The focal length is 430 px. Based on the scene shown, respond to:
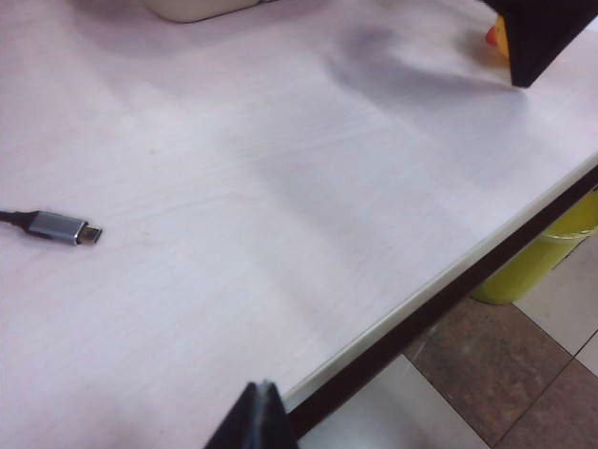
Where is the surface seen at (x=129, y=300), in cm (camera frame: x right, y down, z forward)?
(-6.7, 3.0, 17.4)

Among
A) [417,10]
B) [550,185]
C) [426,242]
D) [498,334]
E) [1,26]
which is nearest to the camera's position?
[426,242]

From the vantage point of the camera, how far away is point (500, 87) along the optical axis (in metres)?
0.274

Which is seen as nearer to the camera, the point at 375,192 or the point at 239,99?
the point at 375,192

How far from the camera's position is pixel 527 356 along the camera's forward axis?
924mm

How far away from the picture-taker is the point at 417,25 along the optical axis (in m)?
0.318

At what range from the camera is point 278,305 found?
0.174 metres

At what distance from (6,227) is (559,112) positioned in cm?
30.2

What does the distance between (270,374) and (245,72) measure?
0.190 metres

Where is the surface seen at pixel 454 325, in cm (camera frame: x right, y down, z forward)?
(35.0, 22.8, 96.7)

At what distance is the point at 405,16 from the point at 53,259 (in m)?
0.288

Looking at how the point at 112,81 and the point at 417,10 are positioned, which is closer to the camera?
the point at 112,81

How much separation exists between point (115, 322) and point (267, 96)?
0.507 feet

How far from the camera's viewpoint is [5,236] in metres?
0.190

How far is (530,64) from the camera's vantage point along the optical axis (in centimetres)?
25.0

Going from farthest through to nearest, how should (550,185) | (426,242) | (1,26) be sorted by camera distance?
(1,26) → (550,185) → (426,242)

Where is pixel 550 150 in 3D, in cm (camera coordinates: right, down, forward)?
(14.0, -4.1, 23.9)

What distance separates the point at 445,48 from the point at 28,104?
0.869 ft

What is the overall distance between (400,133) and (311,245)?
0.308 ft

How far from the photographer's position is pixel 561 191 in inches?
9.14

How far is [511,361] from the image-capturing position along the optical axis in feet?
3.004

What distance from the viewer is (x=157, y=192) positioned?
0.684 feet

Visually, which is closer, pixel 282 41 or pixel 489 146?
pixel 489 146
